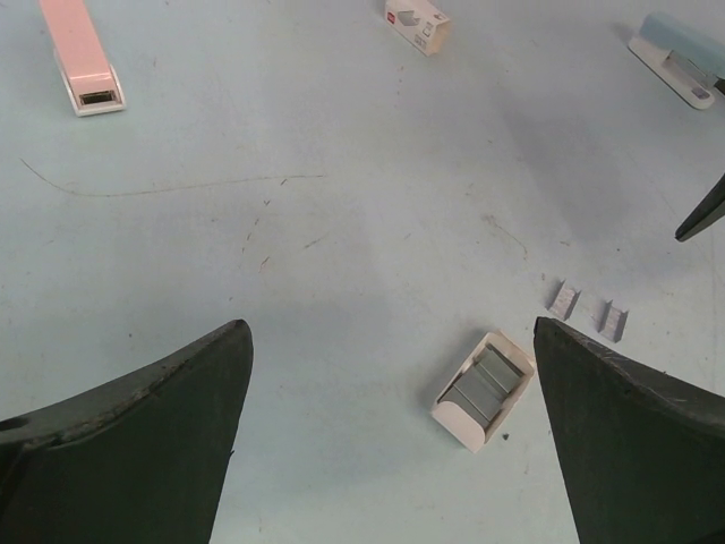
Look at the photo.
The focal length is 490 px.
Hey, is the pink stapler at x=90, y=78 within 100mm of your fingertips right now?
No
